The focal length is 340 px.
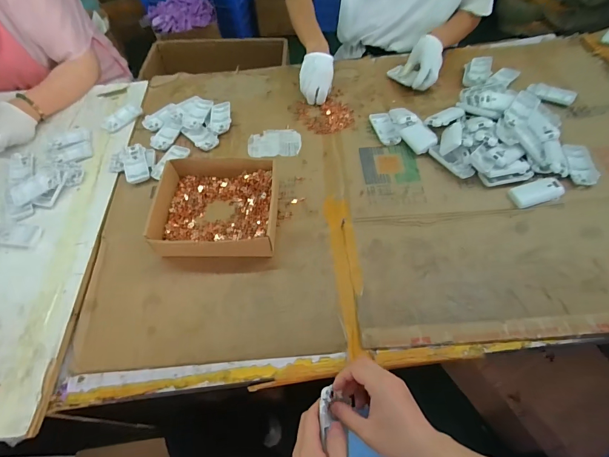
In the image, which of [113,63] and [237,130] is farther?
[113,63]

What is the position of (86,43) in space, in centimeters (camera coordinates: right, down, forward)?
(-54.4, -46.3, 85.6)

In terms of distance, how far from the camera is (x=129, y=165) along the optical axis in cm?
70.4

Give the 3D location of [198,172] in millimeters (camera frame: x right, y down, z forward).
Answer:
(-210, -111, 677)

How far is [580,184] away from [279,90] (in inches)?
26.06

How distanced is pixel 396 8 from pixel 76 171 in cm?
85.0

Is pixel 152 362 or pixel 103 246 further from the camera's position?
pixel 103 246

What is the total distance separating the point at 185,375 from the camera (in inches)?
20.59

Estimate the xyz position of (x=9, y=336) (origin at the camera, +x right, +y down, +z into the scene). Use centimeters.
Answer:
(-46.8, 17.1, 54.3)

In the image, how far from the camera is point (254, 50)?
3.820ft

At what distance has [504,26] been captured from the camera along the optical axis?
1746mm

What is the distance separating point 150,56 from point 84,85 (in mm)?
425

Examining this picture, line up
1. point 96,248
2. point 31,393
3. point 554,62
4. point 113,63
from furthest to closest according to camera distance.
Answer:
point 113,63 > point 554,62 > point 96,248 > point 31,393

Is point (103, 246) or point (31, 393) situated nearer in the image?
point (31, 393)

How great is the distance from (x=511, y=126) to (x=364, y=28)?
1.647 ft

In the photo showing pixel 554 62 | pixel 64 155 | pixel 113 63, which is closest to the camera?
pixel 64 155

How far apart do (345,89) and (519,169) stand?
0.426m

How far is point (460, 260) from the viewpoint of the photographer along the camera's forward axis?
0.594 m

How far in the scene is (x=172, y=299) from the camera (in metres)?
0.581

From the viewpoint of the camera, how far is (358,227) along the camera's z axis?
2.068ft

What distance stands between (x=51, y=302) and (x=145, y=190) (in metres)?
0.255

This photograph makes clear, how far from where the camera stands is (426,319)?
0.543m

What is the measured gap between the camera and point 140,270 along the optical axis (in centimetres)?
61.2
